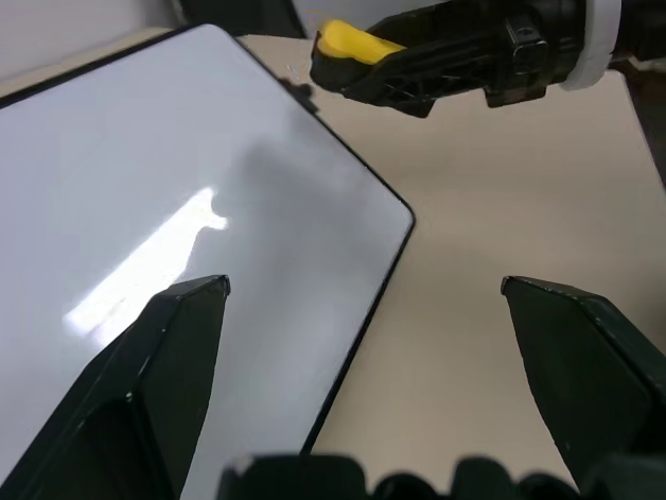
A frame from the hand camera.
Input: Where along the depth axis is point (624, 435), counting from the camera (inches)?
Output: It's about 2.5 in away.
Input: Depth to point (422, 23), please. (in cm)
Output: Depth: 20.8 cm.
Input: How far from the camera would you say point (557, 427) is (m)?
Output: I'd estimate 0.079 m.
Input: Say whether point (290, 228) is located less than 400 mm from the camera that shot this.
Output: Yes
